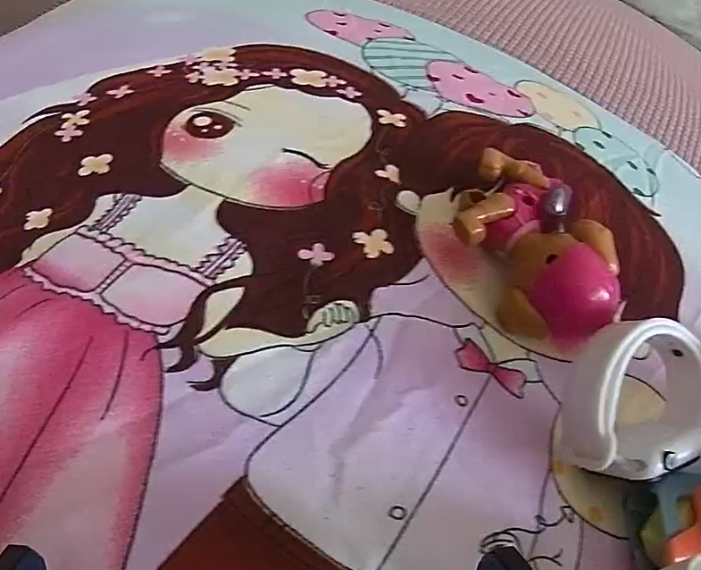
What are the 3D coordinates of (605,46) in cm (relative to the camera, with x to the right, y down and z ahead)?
(24.7, -23.7, 45.1)

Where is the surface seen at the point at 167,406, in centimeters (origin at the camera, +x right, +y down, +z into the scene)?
(-4.9, 3.2, 13.8)

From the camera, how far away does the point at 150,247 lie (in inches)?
6.83

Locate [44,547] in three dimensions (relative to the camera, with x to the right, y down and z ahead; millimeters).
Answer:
(-72, 61, 104)

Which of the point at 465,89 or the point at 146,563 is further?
the point at 465,89

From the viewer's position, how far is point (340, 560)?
0.123 meters

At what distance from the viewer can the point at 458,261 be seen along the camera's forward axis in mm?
198

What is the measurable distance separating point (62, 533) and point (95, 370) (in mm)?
47

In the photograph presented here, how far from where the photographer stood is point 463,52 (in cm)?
33.1

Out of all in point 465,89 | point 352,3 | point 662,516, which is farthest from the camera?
point 352,3

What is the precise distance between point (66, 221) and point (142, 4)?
0.203 meters

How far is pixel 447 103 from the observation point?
265 millimetres

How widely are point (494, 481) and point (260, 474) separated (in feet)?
0.223

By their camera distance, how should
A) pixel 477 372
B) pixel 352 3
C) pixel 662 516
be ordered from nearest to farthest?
pixel 662 516, pixel 477 372, pixel 352 3

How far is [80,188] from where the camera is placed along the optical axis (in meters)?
0.186

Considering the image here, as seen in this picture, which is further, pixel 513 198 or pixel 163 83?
pixel 163 83

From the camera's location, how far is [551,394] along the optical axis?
0.174 m

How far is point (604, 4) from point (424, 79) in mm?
468

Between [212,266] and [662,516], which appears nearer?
[662,516]

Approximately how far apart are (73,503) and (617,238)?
0.235 metres

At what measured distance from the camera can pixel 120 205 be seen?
183mm

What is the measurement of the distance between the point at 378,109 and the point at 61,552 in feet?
0.708

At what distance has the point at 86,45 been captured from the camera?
25.4 centimetres
